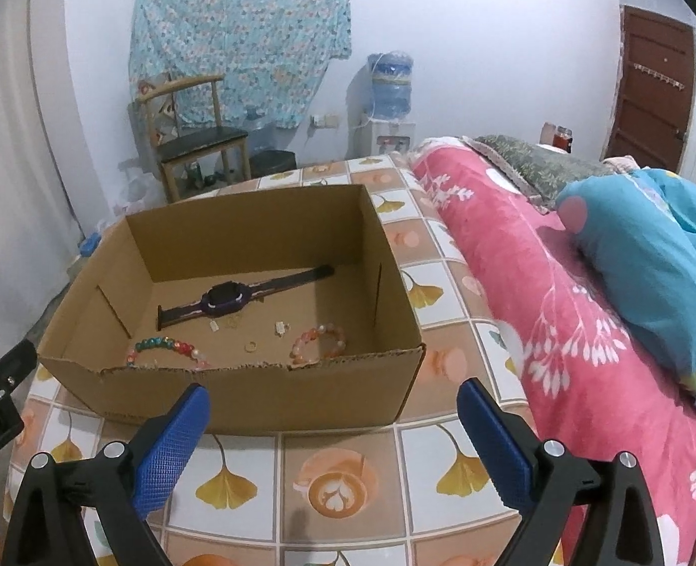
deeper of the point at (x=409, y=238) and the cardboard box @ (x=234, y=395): The point at (x=409, y=238).
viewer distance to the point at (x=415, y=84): 156.9 cm.
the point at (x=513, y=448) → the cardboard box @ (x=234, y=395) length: 16.8 cm.
